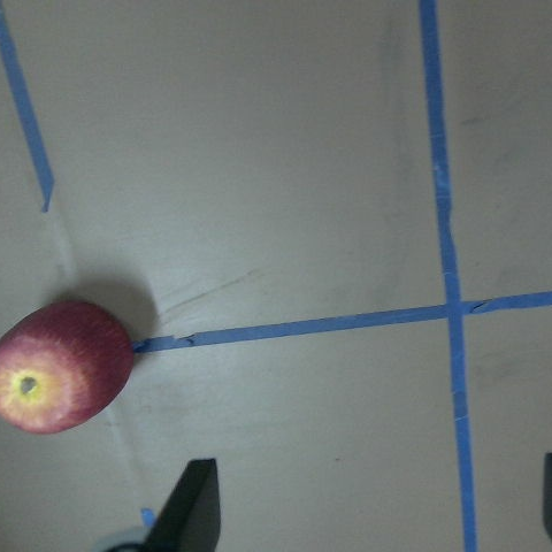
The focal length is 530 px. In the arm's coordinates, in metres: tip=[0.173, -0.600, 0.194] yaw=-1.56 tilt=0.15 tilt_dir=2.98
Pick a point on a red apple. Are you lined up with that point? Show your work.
Red apple: at (58, 367)
Going straight down, the gripper lands at: (363, 288)
Error right in the picture ~ -0.174 m
Error up in the picture ~ -0.026 m
Picture right, in the arm's axes = (cos(yaw), sin(yaw)) = (cos(-1.56), sin(-1.56)) = (0.011, -1.000)
Picture up, in the arm's axes = (-sin(yaw), cos(yaw)) = (1.000, 0.011)
Move = error right * picture right + error up * picture up = -0.174 * (0.011, -1.000) + (-0.026) * (1.000, 0.011) = (-0.028, 0.174) m
Goal = tip + move = (0.173, -0.600) + (-0.028, 0.174) = (0.145, -0.426) m
Distance to move = sqrt((-0.028)**2 + 0.174**2) = 0.176 m
Lined up (within 0.02 m)? 0.176 >= 0.02, so no
